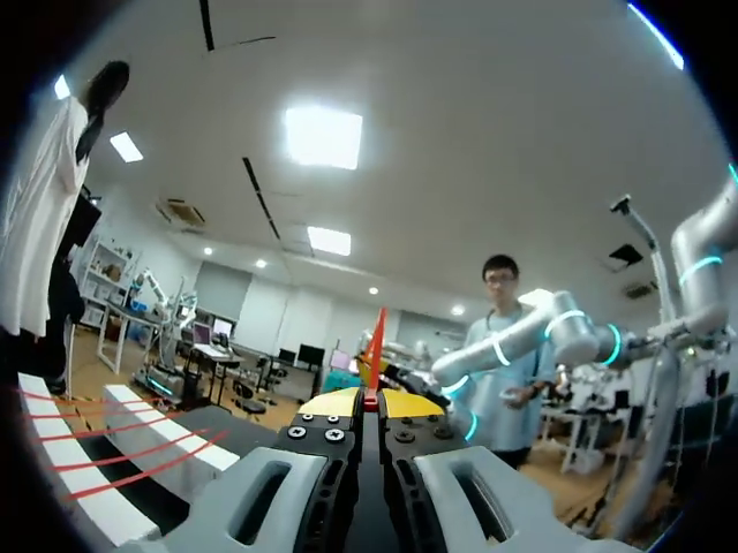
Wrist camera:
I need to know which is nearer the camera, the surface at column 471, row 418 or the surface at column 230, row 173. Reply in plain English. Should be the surface at column 471, row 418.
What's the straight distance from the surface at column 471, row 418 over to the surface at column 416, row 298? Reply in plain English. It comes to 4.17 m.
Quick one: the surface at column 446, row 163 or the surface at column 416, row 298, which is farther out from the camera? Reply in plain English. My answer is the surface at column 416, row 298.
